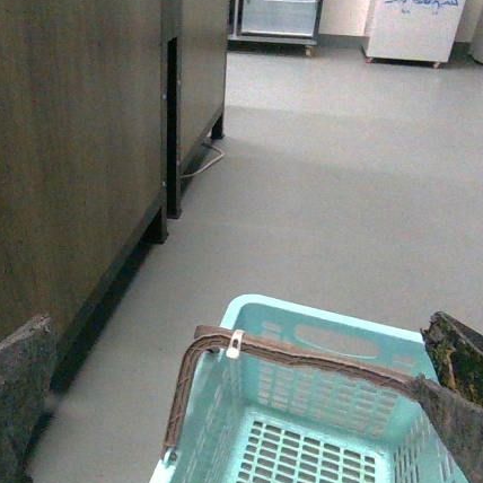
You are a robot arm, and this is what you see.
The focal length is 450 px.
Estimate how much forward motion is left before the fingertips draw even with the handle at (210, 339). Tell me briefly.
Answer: Approx. 20.9 cm.
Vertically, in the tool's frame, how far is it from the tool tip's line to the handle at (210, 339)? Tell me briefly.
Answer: Around 20.4 cm down, I think.
